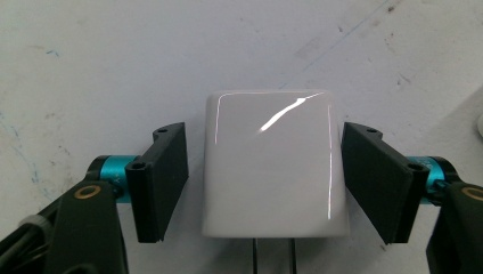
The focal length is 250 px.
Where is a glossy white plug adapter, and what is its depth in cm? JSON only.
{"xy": [276, 186], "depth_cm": 7.0}
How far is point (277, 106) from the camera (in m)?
0.077
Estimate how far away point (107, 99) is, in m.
0.118
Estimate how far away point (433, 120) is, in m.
0.111
